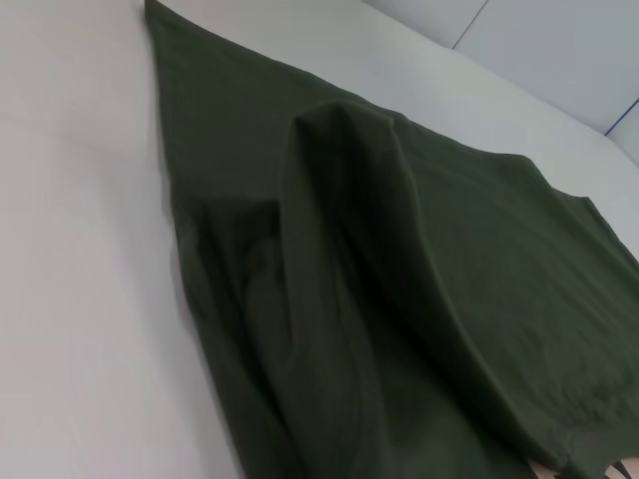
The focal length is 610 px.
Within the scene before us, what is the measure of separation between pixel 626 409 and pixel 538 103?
729mm

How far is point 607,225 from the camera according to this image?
66.0cm

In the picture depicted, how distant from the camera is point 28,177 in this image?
25.9cm

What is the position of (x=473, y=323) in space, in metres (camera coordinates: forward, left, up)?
(0.361, -0.095, -0.048)

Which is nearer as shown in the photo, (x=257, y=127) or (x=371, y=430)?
(x=371, y=430)

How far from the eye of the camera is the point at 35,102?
0.981ft

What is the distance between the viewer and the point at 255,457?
8.37 inches

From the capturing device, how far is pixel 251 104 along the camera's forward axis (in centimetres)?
42.2

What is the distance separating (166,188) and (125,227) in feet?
0.141

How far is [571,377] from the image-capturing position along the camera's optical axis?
0.378 m

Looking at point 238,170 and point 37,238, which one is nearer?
point 37,238

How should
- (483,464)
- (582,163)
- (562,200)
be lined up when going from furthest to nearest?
1. (582,163)
2. (562,200)
3. (483,464)

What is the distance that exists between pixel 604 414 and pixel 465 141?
0.343 m

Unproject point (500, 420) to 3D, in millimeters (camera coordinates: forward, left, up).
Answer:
(301, -92, -87)

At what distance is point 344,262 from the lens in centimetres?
32.0

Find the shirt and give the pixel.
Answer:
[399,278]

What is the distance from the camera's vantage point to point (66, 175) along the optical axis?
272 mm

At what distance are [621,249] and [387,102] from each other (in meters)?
0.285
